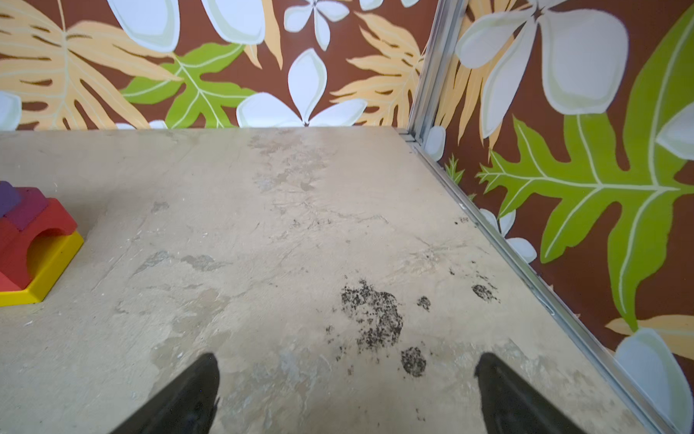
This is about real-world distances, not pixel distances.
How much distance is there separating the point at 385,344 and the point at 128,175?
1.087 ft

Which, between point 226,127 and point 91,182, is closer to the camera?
point 91,182

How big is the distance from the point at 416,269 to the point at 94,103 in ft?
1.641

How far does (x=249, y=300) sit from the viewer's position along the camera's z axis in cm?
20.7

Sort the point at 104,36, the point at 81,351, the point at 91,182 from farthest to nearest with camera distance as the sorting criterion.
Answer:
1. the point at 104,36
2. the point at 91,182
3. the point at 81,351

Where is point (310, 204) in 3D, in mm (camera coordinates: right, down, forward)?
(-41, -13, 300)

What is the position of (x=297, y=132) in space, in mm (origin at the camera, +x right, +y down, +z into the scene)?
(-81, -129, 427)

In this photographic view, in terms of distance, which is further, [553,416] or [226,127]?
[226,127]

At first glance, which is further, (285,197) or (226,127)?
(226,127)

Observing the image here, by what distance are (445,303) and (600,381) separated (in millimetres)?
116

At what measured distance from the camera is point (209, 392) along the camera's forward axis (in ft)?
0.295

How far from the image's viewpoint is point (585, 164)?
0.862 feet

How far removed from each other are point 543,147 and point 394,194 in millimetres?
177

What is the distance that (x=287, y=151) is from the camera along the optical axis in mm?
379

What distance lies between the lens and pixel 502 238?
0.347 m

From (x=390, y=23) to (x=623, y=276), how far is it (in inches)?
16.82

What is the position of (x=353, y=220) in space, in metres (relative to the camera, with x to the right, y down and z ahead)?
(0.007, 0.003, 0.287)

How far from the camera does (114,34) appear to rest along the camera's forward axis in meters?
0.344

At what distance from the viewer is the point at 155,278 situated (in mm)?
212

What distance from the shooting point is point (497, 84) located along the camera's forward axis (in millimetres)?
360

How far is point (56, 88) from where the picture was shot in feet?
1.187

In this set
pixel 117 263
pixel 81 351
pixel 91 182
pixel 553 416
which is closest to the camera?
pixel 553 416

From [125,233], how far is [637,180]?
460 mm
